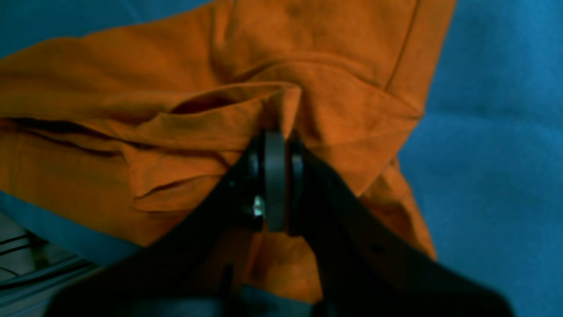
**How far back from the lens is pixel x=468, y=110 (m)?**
Approximately 0.131 metres.

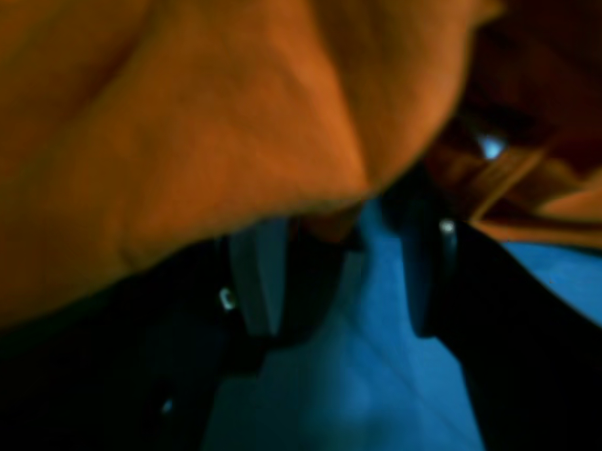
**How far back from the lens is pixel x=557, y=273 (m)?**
Approximately 0.123 metres.

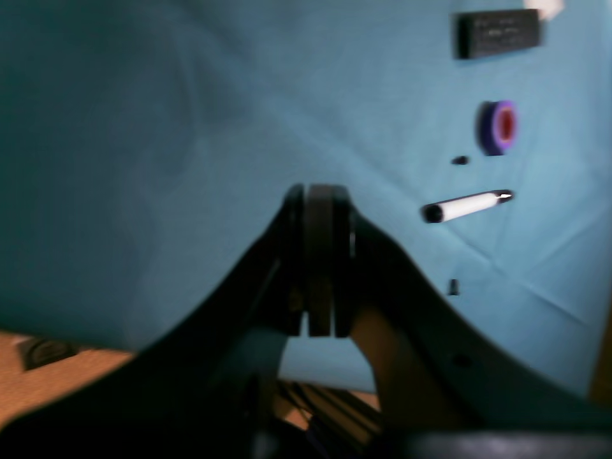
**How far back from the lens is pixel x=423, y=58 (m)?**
Approximately 0.289 metres.

